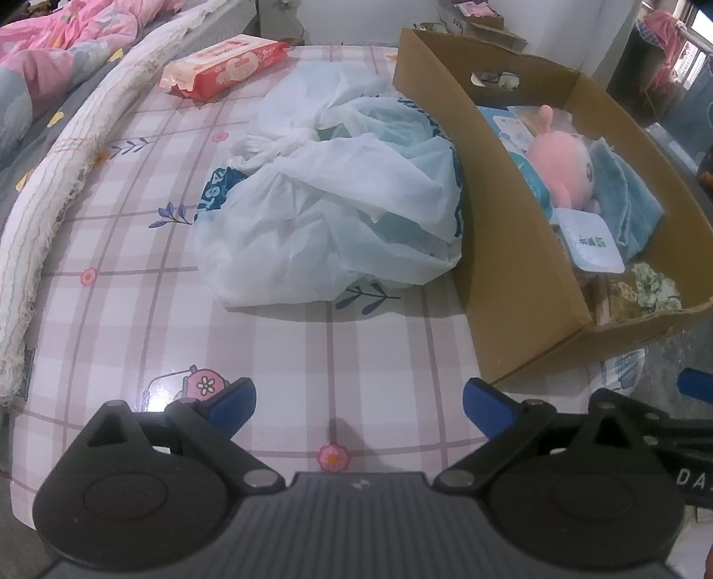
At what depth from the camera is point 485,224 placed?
197mm

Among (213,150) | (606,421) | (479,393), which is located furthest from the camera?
(213,150)

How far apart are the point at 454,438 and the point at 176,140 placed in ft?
1.42

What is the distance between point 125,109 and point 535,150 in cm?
56.5

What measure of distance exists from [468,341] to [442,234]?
9.5 centimetres

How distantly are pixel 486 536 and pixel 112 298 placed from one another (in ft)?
1.01

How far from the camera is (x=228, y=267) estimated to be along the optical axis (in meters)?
0.21

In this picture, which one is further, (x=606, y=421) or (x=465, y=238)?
(x=465, y=238)

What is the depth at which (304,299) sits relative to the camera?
216 millimetres

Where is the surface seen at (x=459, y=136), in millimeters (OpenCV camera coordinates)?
(71, -119, 210)

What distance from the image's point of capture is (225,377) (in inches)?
8.50

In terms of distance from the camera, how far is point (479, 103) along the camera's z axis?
37.7cm

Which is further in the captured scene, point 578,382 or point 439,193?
point 578,382

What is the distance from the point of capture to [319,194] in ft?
0.62

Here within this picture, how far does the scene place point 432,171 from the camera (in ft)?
0.58

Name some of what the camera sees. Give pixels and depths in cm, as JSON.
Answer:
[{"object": "red wet-wipe pack", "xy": [222, 64], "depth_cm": 35.2}, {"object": "white plastic bag", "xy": [338, 196], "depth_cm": 18.5}]

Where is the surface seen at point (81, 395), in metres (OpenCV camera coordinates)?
(-0.228, 0.076, 0.192)

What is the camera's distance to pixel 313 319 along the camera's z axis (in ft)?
0.79
